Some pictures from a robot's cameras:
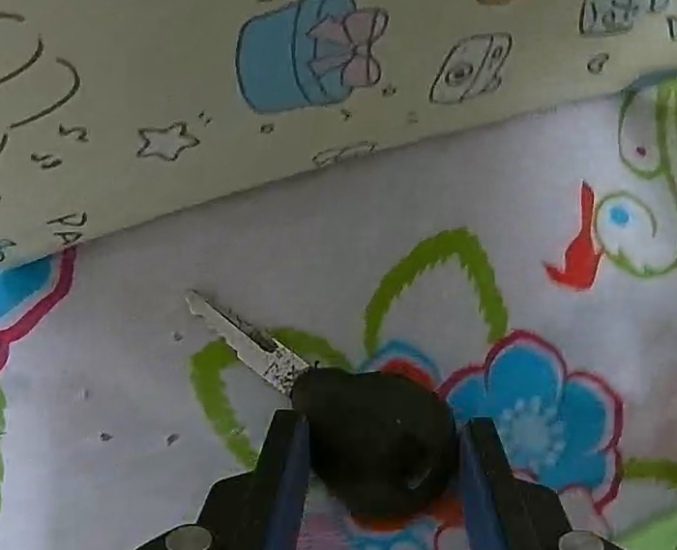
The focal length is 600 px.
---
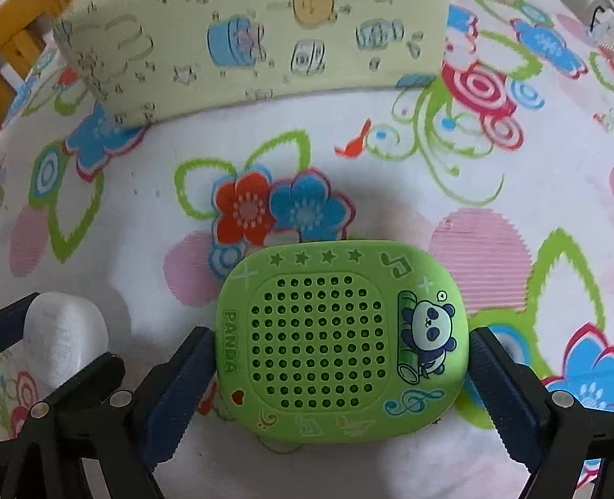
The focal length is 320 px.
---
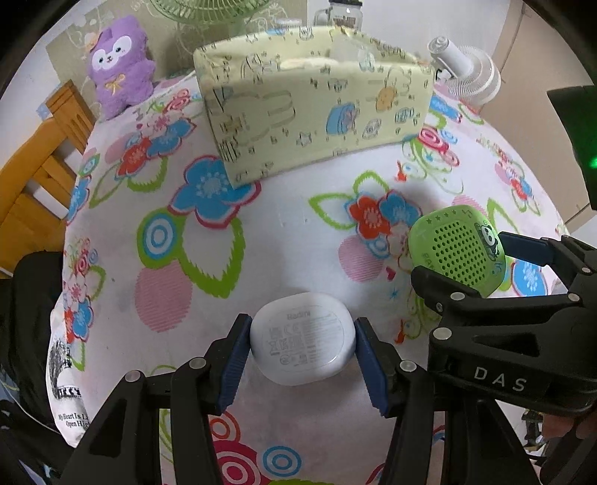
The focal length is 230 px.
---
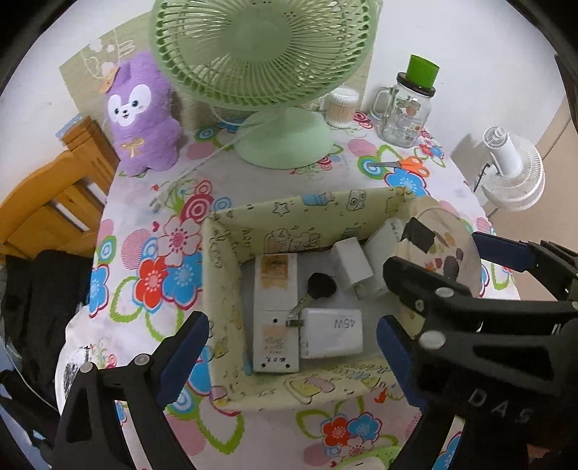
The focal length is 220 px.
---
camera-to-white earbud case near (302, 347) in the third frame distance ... 9.9 cm
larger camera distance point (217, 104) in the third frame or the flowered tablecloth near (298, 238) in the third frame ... the flowered tablecloth near (298, 238) in the third frame
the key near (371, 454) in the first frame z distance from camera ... 11.9 cm
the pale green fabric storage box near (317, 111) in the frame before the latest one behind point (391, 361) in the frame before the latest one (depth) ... 6.4 cm
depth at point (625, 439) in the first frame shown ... 12.2 cm
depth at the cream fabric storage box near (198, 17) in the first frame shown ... 8.8 cm
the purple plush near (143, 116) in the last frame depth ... 23.6 cm
